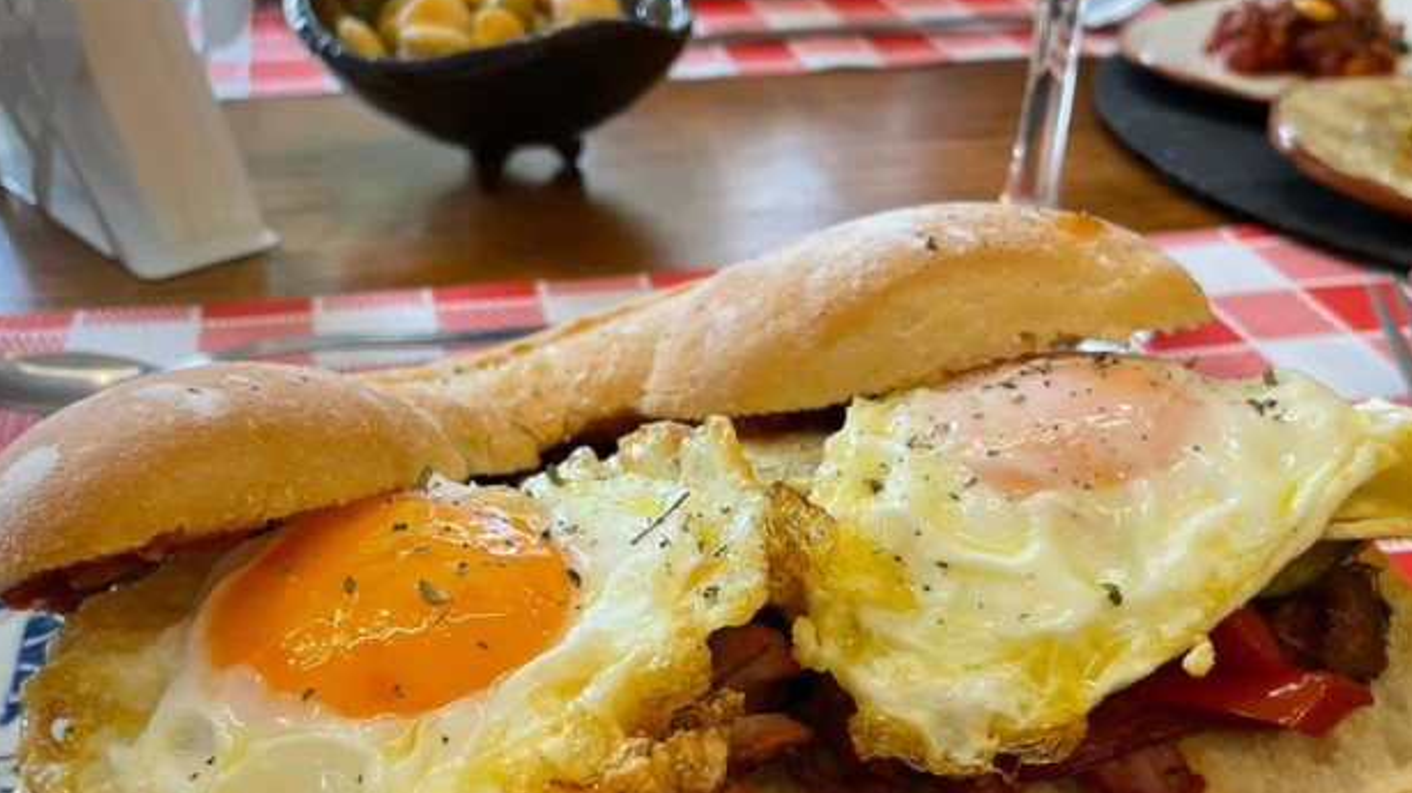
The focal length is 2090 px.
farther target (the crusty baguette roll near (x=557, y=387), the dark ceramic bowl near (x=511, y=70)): The dark ceramic bowl.
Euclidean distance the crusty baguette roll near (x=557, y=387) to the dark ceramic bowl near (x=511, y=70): 16.0 centimetres.
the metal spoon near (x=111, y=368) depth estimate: 50.6 centimetres.
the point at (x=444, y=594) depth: 38.3 centimetres.
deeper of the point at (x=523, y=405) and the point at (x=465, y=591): The point at (x=523, y=405).
